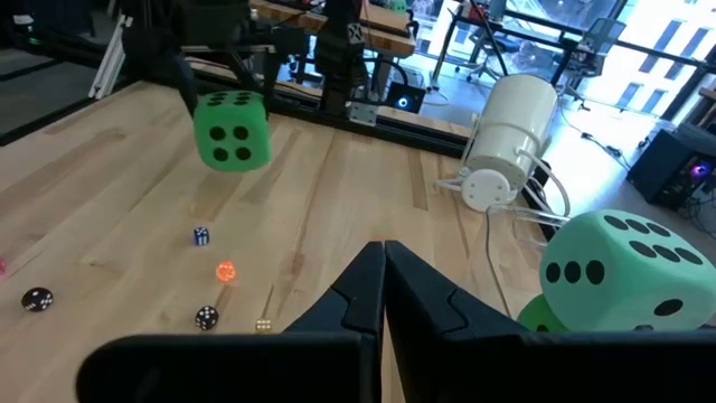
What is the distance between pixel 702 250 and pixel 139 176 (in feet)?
10.817

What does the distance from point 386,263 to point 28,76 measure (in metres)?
0.759

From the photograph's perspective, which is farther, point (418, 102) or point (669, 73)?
point (669, 73)

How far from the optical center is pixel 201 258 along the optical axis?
365 mm

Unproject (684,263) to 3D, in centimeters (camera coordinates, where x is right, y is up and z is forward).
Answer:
(21.8, -4.3, 23.9)

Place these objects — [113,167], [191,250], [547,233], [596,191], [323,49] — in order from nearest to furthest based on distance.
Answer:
[191,250] < [113,167] < [547,233] < [323,49] < [596,191]

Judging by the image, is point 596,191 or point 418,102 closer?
point 418,102

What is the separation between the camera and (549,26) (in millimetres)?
3894

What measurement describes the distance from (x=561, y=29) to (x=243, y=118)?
462.4cm

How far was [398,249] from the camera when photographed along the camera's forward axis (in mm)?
101

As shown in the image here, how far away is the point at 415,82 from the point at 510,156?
2030 millimetres

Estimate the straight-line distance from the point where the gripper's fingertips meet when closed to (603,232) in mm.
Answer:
220

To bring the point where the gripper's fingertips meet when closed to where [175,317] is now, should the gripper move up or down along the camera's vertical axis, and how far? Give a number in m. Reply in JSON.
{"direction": "down", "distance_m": 0.082}

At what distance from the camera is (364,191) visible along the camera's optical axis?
53.4 cm

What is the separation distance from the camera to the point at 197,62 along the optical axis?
77.2 centimetres

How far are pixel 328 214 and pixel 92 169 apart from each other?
28.9 centimetres

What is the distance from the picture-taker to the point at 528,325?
329 millimetres

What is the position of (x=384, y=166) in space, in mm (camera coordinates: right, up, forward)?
(47, 54, 610)

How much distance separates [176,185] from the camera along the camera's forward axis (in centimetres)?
44.8

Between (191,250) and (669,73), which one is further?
(669,73)

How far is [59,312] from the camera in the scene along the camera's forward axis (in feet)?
0.941

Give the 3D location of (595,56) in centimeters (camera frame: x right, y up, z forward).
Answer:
(260.4, 154.1, 391.7)

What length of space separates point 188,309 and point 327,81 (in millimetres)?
473

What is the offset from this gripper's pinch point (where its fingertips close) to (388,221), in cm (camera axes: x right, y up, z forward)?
(3.3, -1.1, 37.9)

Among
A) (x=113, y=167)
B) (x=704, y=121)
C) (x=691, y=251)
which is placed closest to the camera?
(x=691, y=251)

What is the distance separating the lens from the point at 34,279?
1.002ft

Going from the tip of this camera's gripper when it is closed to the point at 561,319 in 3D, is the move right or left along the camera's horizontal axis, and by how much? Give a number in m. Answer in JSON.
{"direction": "right", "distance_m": 0.149}
